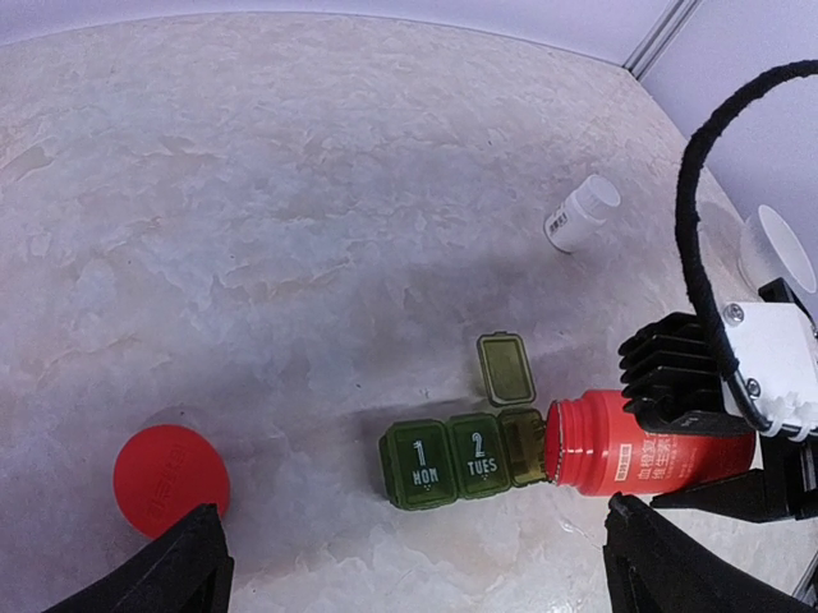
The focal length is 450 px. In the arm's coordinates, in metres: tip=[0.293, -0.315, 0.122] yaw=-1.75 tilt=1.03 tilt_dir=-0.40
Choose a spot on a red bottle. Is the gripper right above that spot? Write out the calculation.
Red bottle: pixel (601, 454)
Going straight down, the gripper lands at: (331, 538)
Error right in the picture ≈ 0.101 m
Error up in the picture ≈ 0.030 m
Picture right, in the arm's axes = (cos(yaw), sin(yaw)) = (cos(-1.75), sin(-1.75)) = (-0.178, -0.984)
Picture up, in the arm's axes = (-sin(yaw), cos(yaw)) = (0.984, -0.178)
Move = error right × picture right + error up × picture up = 0.101 × (-0.178, -0.984) + 0.030 × (0.984, -0.178) = (0.012, -0.105) m
New position = tip + move = (0.293, -0.315) + (0.012, -0.105) = (0.305, -0.420) m
Length of the move = √(0.012² + (-0.105)²) = 0.106 m
Lined up (within 0.02 m)? 0.106 ≥ 0.02, so no
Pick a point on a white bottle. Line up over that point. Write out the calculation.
White bottle: pixel (592, 203)
Going straight down, the gripper lands at: (331, 538)
Error right in the picture ≈ 0.155 m
Error up in the picture ≈ 0.202 m
Picture right, in the arm's axes = (cos(yaw), sin(yaw)) = (cos(-1.75), sin(-1.75)) = (-0.178, -0.984)
Picture up, in the arm's axes = (-sin(yaw), cos(yaw)) = (0.984, -0.178)
Move = error right × picture right + error up × picture up = 0.155 × (-0.178, -0.984) + 0.202 × (0.984, -0.178) = (0.171, -0.188) m
New position = tip + move = (0.293, -0.315) + (0.171, -0.188) = (0.464, -0.503) m
Length of the move = √(0.171² + (-0.188)²) = 0.254 m
Lined up to begin with (within 0.02 m)? 0.254 ≥ 0.02, so no
